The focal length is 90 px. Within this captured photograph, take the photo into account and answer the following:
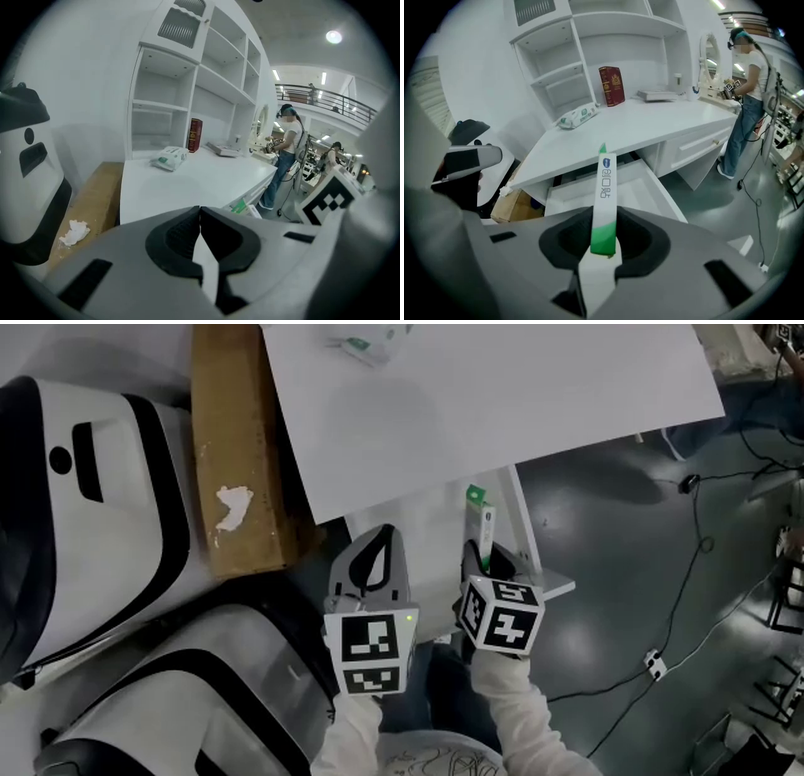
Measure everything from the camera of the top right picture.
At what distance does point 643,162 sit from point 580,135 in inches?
8.50

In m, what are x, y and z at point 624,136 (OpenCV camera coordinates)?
(0.042, -0.052, 0.208)

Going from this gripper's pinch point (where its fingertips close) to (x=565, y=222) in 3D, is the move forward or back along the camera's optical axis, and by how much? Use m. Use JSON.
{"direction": "back", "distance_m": 0.043}

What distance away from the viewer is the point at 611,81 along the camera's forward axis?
1.436 feet

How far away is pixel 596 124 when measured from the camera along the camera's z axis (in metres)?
0.32

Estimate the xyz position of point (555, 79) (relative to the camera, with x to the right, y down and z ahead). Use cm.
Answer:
(-28.7, -45.5, 39.8)

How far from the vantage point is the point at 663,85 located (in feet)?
2.06

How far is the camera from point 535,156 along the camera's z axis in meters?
0.25

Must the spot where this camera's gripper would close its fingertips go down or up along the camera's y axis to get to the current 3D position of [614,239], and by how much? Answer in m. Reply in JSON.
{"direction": "down", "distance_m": 0.026}

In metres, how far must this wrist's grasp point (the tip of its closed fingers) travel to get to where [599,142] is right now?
0.14

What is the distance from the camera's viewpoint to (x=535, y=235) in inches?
1.62

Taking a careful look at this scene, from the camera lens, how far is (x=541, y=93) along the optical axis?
0.41 meters

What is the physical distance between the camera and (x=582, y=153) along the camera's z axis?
195 mm

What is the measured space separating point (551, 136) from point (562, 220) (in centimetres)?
36.8

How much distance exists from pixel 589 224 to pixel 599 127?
0.26 m

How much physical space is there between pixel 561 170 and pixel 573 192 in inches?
6.81

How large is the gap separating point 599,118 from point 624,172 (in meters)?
0.23

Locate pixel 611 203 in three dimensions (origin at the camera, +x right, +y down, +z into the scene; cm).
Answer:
(0.6, 4.8, 9.6)

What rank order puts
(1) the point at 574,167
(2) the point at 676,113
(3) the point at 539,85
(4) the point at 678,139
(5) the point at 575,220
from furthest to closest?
1. (3) the point at 539,85
2. (2) the point at 676,113
3. (4) the point at 678,139
4. (1) the point at 574,167
5. (5) the point at 575,220

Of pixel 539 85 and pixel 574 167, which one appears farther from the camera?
pixel 539 85

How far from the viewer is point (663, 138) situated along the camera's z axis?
0.606 feet

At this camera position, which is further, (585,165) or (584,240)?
(585,165)

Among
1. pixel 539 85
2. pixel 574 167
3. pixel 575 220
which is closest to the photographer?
pixel 575 220

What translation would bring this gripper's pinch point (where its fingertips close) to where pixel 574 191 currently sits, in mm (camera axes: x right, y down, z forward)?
(-102, 60, 210)

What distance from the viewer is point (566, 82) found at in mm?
503

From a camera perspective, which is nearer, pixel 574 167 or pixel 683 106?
pixel 574 167

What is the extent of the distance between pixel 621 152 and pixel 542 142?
0.33 m
